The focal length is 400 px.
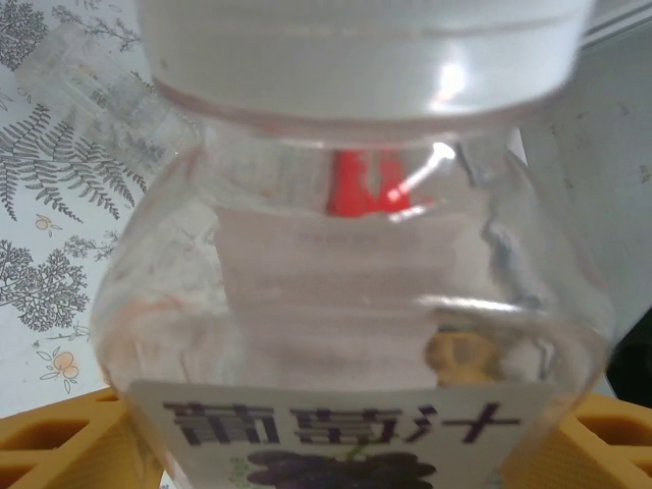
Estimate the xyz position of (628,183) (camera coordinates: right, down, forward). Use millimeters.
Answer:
(469, -93, 607)

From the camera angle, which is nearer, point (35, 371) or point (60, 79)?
point (35, 371)

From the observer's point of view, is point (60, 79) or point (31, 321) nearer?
point (31, 321)

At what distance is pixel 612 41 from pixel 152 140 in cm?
67.9

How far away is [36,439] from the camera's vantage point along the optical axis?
2.77 inches

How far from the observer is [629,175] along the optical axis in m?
0.607

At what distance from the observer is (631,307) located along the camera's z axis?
0.601 metres

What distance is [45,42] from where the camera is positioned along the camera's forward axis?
0.325 meters

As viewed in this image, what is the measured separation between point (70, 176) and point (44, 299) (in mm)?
99

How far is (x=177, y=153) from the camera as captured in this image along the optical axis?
40.0 cm

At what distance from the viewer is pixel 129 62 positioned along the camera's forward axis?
0.380 m

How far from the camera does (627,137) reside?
1.997 ft

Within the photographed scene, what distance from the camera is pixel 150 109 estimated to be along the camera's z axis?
0.387 meters

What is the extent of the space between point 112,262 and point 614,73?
74.6 cm

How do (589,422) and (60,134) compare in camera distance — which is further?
(60,134)

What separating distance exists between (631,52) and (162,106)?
2.229 ft

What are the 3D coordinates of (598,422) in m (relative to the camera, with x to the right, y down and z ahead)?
(0.049, 0.031, 0.070)

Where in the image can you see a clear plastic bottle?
(357, 306)
